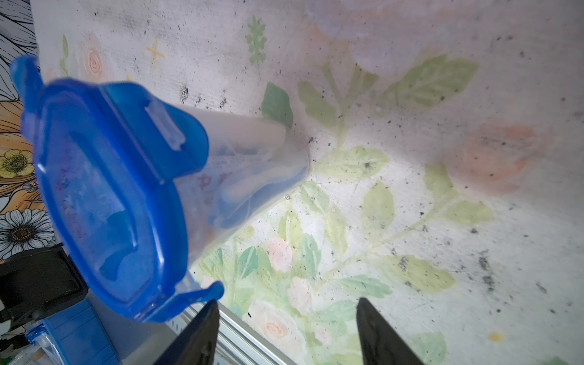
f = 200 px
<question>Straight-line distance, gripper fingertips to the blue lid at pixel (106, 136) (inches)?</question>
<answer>About 3.8 in.</answer>
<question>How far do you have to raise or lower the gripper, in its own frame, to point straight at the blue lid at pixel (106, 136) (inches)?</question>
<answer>2.8 in up.</answer>
